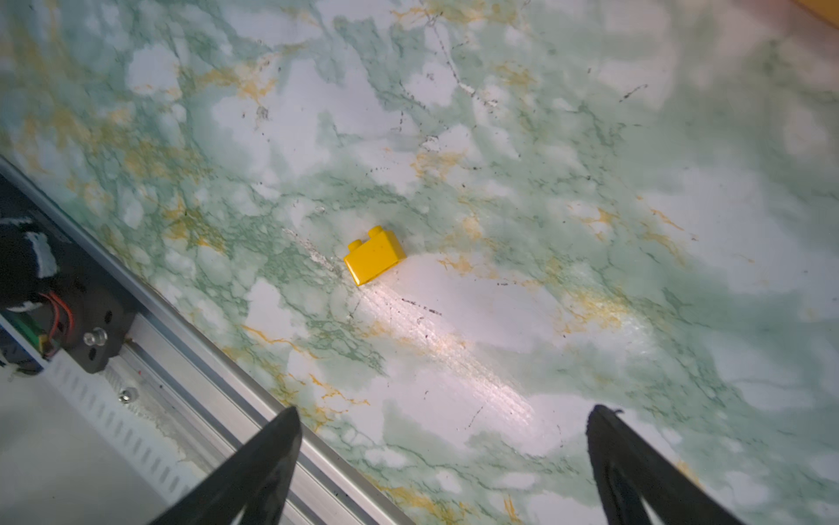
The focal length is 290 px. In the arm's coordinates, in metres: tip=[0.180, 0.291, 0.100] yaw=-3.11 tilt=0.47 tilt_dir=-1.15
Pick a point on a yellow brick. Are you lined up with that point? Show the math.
Yellow brick: pixel (375, 257)
Spot straight below the gripper: (466, 337)
Gap right in the image ≈ -0.053 m
Gap up in the image ≈ 0.048 m
Image right, in the arm's axes = (cos(yaw), sin(yaw)) = (cos(-3.11), sin(-3.11)) = (-1.000, -0.032)
Image up, in the arm's axes = (-sin(yaw), cos(yaw)) = (0.032, -1.000)
Move = gap right × image right + gap up × image up = -0.053 × (-1.000, -0.032) + 0.048 × (0.032, -1.000) = (0.055, -0.046) m
New position = tip + move = (0.180, 0.291) + (0.055, -0.046) = (0.235, 0.245) m
Length of the move = √(0.055² + (-0.046)²) = 0.072 m
Lined up (within 0.02 m)? 0.072 ≥ 0.02, so no
